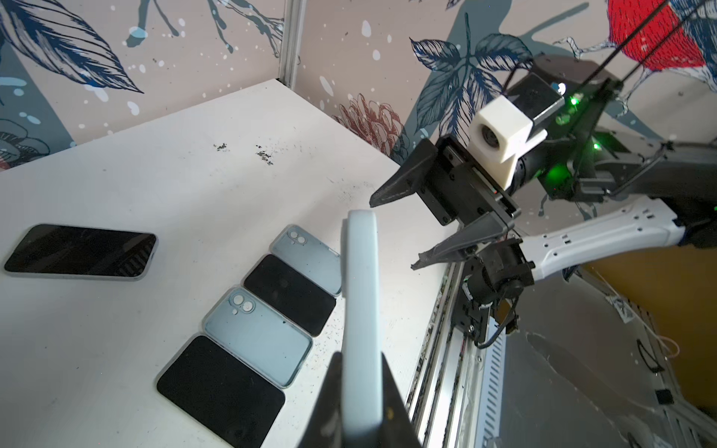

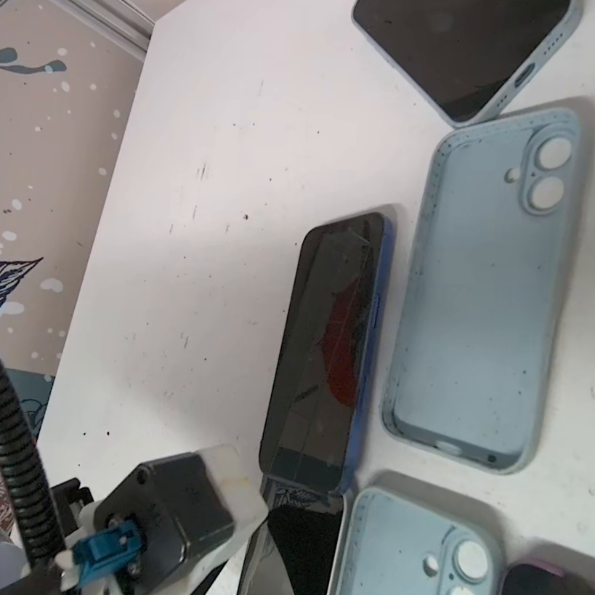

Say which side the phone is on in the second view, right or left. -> right
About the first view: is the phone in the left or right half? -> left
